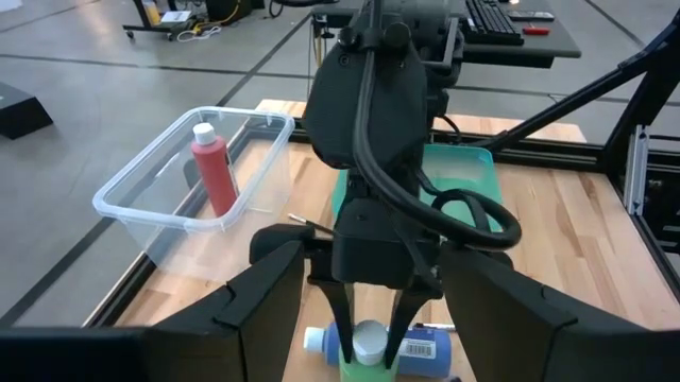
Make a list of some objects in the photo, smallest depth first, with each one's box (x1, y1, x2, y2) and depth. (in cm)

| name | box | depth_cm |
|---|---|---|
| red bottle | [191, 123, 238, 216] | 48.6 |
| clear plastic bin | [92, 107, 294, 282] | 51.5 |
| teal plastic bin | [332, 144, 503, 231] | 65.2 |
| black keyboard | [462, 0, 524, 46] | 103.6 |

